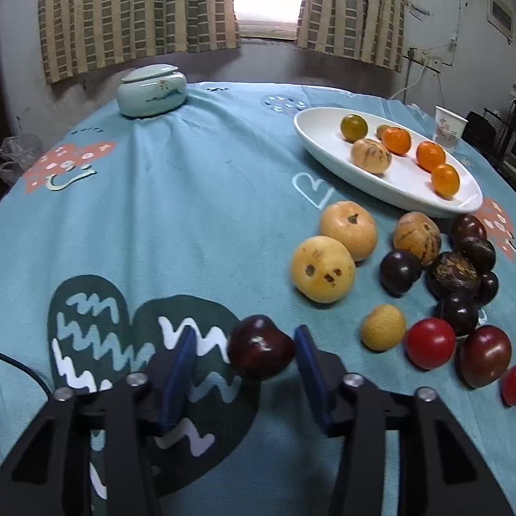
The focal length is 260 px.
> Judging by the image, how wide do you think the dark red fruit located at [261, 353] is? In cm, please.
3 centimeters
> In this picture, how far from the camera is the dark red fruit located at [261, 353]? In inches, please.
4 inches
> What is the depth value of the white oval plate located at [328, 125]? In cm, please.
31 centimeters
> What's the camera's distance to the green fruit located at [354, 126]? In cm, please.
28 centimeters
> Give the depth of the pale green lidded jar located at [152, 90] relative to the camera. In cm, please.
34 centimeters
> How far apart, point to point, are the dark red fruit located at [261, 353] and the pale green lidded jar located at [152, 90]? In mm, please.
442 millimeters
